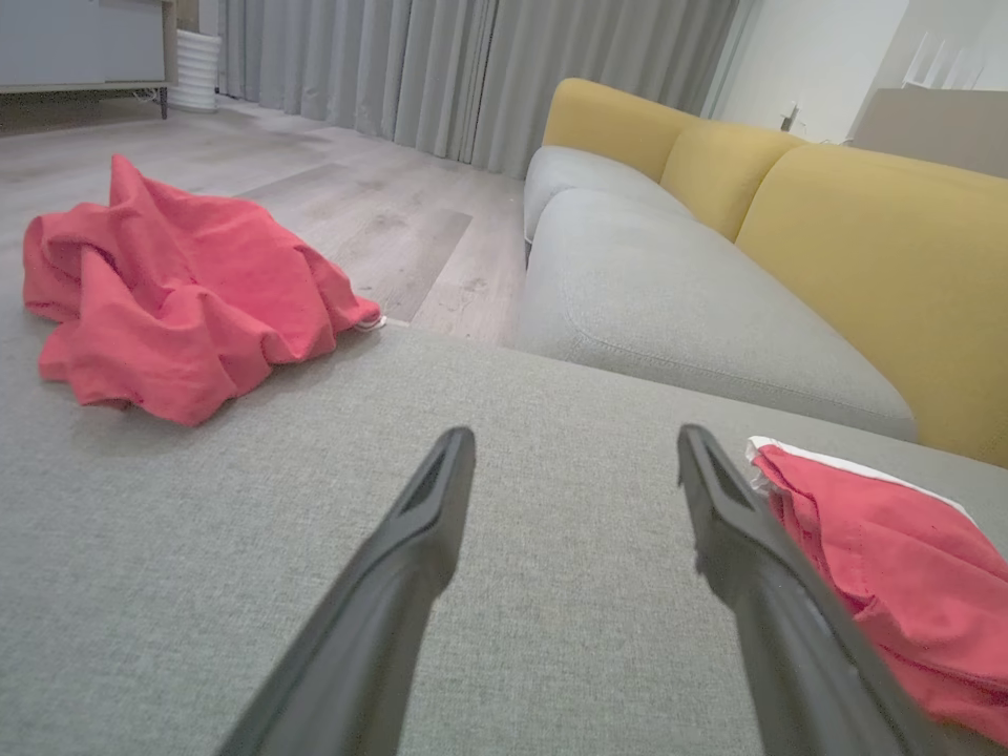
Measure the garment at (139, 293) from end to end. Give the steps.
True size ≈ 18.6 cm
Endpoints: (23, 252), (315, 355)
Apparent size = √((315 - 23)² + (355 - 252)²) = 310 px
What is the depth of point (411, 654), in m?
0.072
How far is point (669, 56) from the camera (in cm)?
322.5
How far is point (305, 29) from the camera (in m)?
3.041
